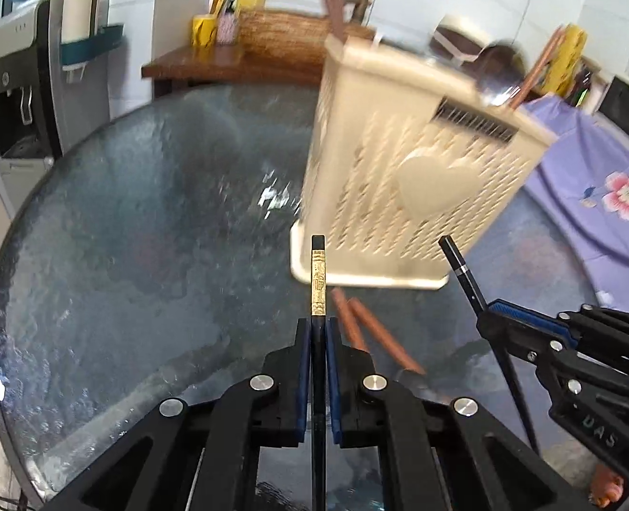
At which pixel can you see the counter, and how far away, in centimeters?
(138, 235), 21.0 centimeters

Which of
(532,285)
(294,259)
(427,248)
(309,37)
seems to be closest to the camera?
(427,248)

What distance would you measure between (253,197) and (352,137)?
159 millimetres

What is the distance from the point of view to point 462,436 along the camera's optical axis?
55 millimetres

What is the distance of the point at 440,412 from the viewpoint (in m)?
0.070

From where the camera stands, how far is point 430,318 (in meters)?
0.216

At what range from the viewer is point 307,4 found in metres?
0.753

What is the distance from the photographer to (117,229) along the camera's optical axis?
209mm

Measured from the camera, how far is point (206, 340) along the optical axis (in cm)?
17.1

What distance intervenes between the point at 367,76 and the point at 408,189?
6.9cm

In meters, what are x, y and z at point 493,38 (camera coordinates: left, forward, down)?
(-0.704, 0.757, -0.858)

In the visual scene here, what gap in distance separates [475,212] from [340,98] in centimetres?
11.6

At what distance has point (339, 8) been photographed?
0.119m

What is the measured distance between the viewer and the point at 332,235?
0.598ft

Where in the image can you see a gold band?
[318,280]

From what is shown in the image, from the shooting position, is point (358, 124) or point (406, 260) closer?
point (358, 124)

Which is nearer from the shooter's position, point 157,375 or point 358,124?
point 358,124

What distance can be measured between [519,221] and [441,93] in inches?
14.12

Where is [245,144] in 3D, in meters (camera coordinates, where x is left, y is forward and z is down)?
(0.084, 0.330, -0.134)

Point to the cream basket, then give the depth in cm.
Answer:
[416, 177], 14.6 cm
